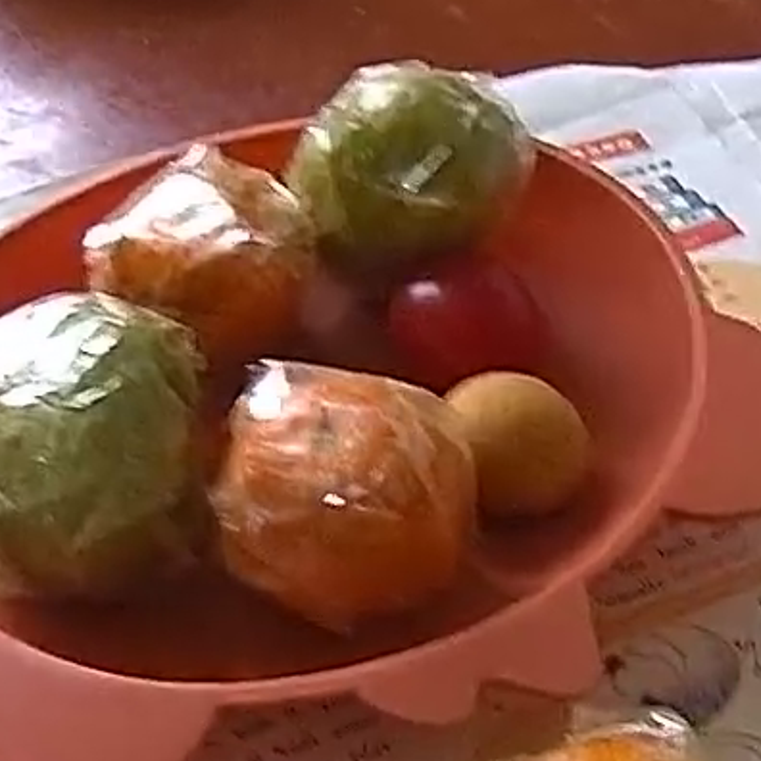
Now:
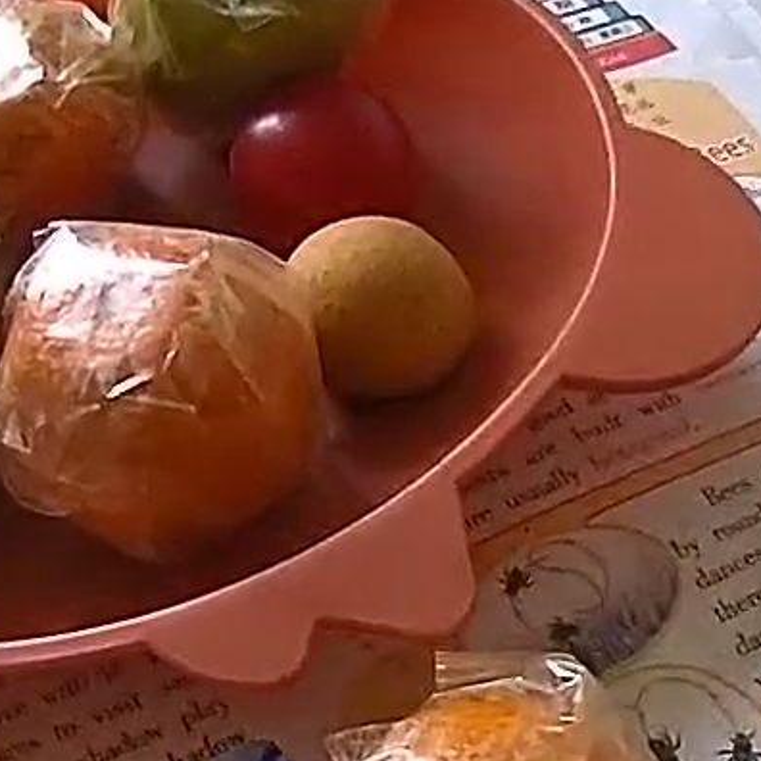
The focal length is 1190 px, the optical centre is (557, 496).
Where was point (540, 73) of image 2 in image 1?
[640, 258]
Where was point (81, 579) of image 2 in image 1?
[273, 640]
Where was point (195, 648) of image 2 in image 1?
[389, 696]
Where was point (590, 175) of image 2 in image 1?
[681, 347]
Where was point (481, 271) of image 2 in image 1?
[594, 420]
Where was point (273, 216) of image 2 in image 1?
[428, 364]
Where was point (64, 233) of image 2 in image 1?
[276, 370]
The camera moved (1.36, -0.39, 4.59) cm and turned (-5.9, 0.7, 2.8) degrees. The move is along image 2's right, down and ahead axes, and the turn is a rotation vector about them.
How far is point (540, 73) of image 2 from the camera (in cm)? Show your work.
Same point in image 1: (640, 258)
Lens distortion: too large to triangulate
Depth ≈ 18.2 cm
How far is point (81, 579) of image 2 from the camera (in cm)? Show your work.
Same point in image 1: (273, 640)
Lens distortion: too large to triangulate
Depth ≈ 14.3 cm
